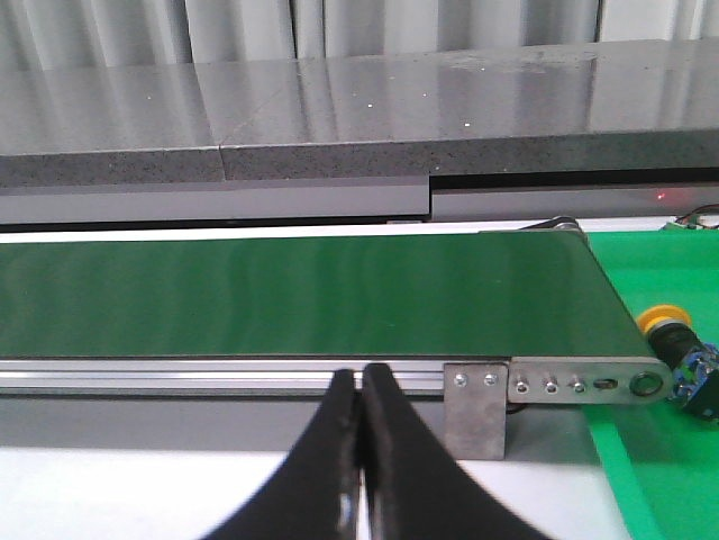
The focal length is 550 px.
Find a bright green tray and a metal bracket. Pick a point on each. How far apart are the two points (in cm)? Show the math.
Bright green tray: at (657, 452), depth ~ 29.2 cm
Metal bracket: at (475, 387), depth ~ 28.1 cm
Difference across the image ~ 10.4 cm
Depth difference = 29.2 - 28.1 = 1.1 cm
Straight-line distance = sqrt(difference across the image**2 + depth difference**2) = sqrt(10.4**2 + 1.1**2) = 10.5 cm
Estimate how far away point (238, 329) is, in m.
0.318
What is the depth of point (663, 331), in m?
0.333
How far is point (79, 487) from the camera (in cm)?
30.7
